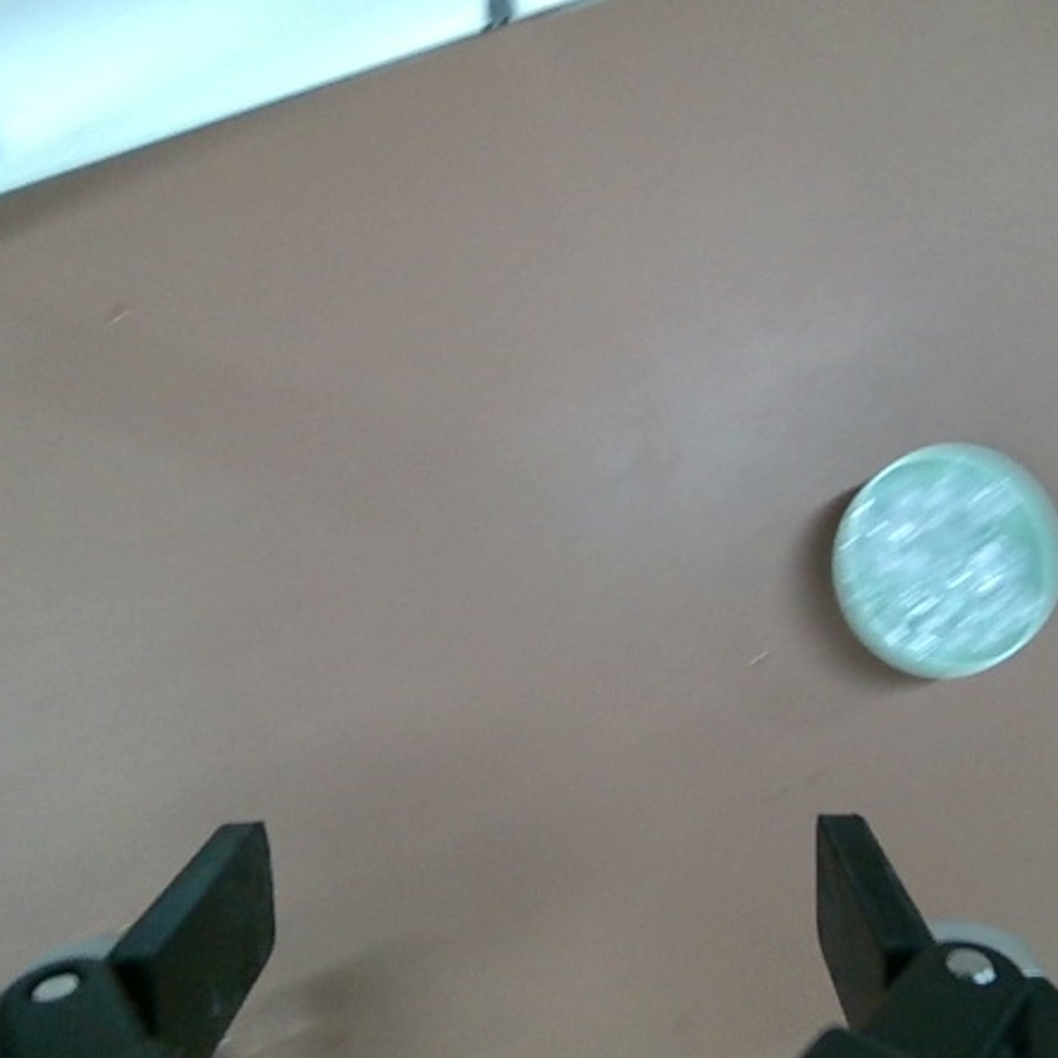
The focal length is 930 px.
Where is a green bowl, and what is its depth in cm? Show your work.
Location: (949, 543)
Edge pixels: (869, 481), (1028, 640)
Apparent size = √((1028 − 869)² + (640 − 481)²) = 225 px
Physical size ≈ 13.5 cm
Depth = focal length × physical size ÷ apparent size = 930 × 13.5 ÷ 225 = 55.8 cm
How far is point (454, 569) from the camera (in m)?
0.58
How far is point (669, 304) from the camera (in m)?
0.61
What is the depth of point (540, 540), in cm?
58.7
